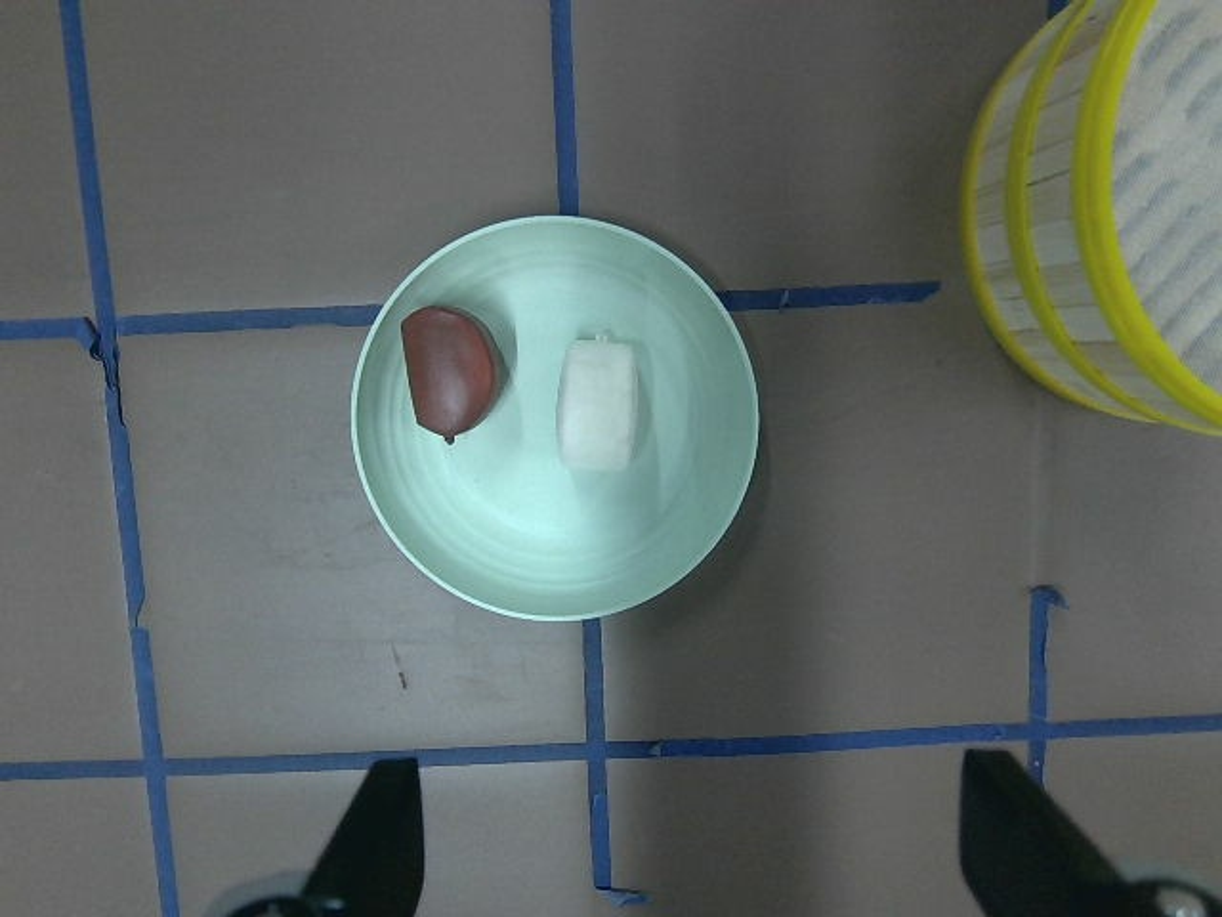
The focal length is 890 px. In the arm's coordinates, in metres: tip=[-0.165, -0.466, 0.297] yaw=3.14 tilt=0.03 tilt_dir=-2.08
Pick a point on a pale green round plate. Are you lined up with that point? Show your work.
Pale green round plate: pixel (537, 539)
Where the gripper would land: (635, 522)
Offset right in the picture: about -0.051 m
Offset up in the picture: about -0.008 m
Picture right, in the arm's axes = (cos(yaw), sin(yaw)) = (cos(3.14), sin(3.14)) = (-1.000, 0.002)
Picture up, in the arm's axes = (-sin(yaw), cos(yaw)) = (-0.002, -1.000)
Move = offset right * picture right + offset up * picture up = -0.051 * (-1.000, 0.002) + (-0.008) * (-0.002, -1.000) = (0.051, 0.008) m
Target = tip + move = (-0.165, -0.466) + (0.051, 0.008) = (-0.114, -0.458) m
Distance to move = sqrt(0.051^2 + 0.008^2) = 0.052 m
Lined up (within 0.02 m)? 0.052 >= 0.02, so no
